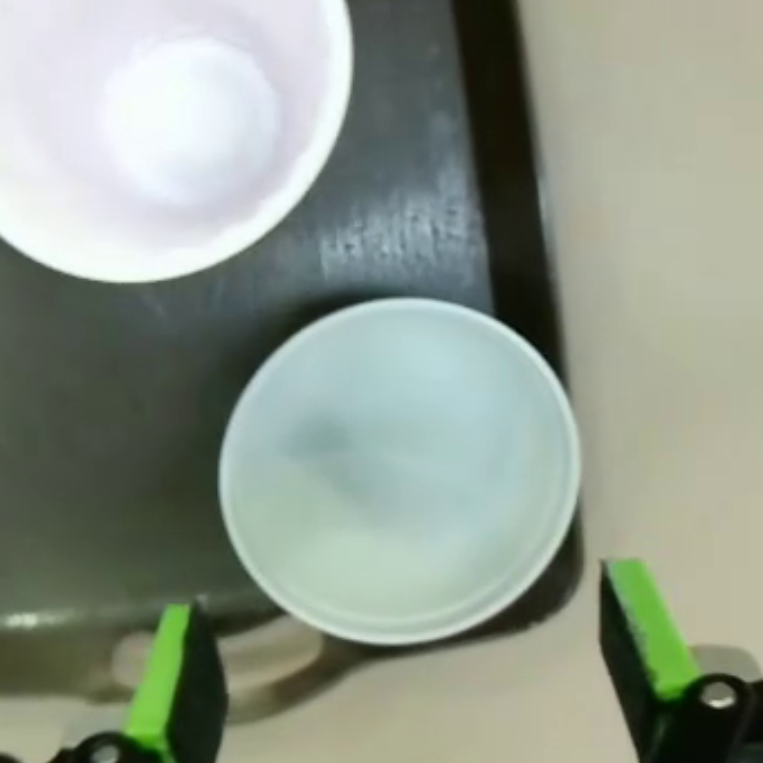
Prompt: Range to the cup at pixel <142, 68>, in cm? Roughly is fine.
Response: Roughly 27 centimetres from the viewpoint.

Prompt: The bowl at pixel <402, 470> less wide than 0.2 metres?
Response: yep

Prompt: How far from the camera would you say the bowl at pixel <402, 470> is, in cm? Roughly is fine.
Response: About 30 centimetres.

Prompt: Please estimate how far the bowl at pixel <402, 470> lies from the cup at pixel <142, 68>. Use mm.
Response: My estimate is 176 millimetres.

